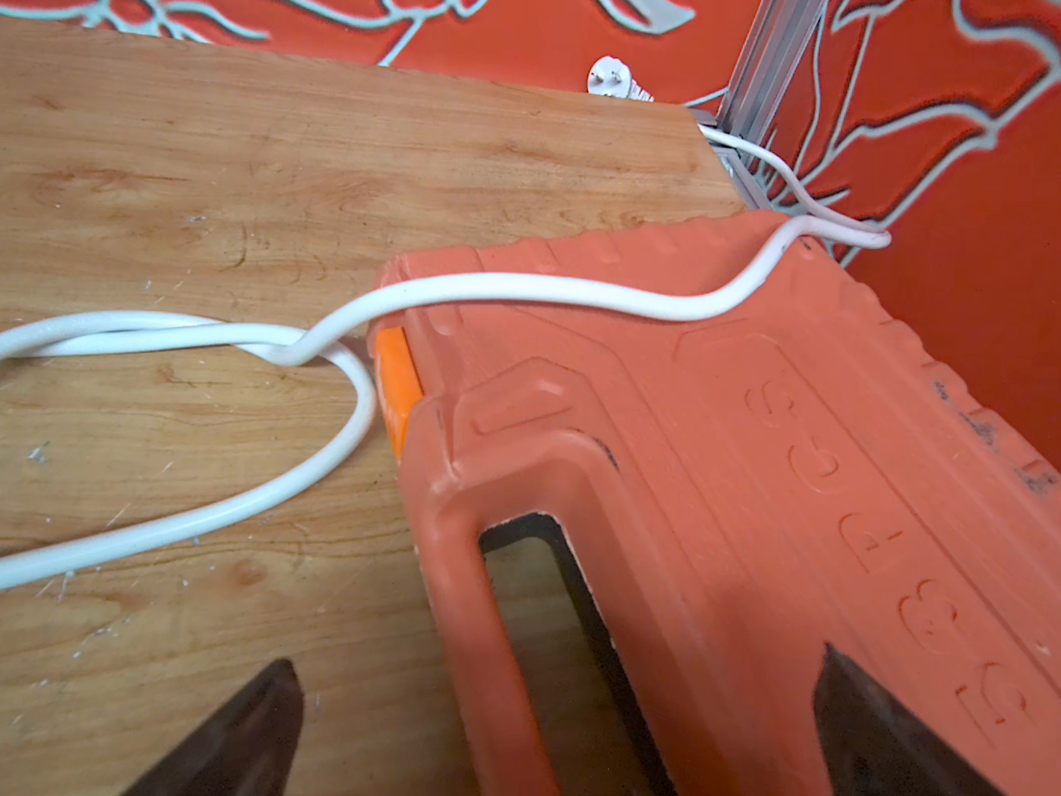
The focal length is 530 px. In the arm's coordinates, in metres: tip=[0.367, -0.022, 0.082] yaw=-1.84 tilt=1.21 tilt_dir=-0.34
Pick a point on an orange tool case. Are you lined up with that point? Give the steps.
Orange tool case: at (802, 455)
Spot straight below the gripper: (541, 720)
Offset right in the picture ≈ 0.072 m
Offset up in the picture ≈ 0.063 m
Picture right, in the arm's axes = (cos(yaw), sin(yaw)) = (cos(-1.84), sin(-1.84)) = (-0.266, -0.964)
Picture up, in the arm's axes = (-sin(yaw), cos(yaw)) = (0.964, -0.266)
Move = offset right * picture right + offset up * picture up = 0.072 * (-0.266, -0.964) + 0.063 * (0.964, -0.266) = (0.042, -0.086) m
Goal = tip + move = (0.367, -0.022) + (0.042, -0.086) = (0.409, -0.108) m
Distance to move = sqrt(0.042^2 + (-0.086)^2) = 0.096 m
Lined up (within 0.02 m)? 0.096 >= 0.02, so no
